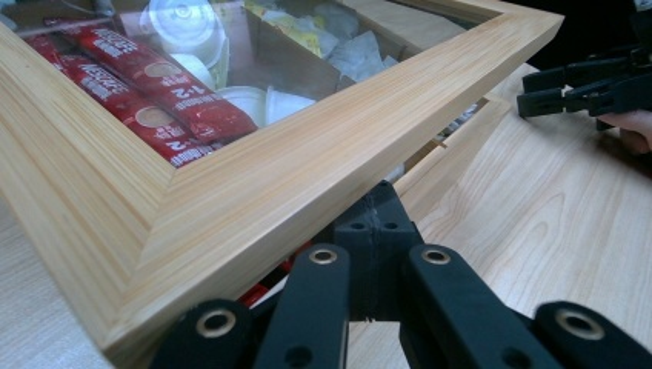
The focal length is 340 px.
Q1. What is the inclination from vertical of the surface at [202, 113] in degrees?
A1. 86°

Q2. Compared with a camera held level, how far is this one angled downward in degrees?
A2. 48°

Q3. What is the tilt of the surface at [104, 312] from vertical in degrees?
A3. 82°

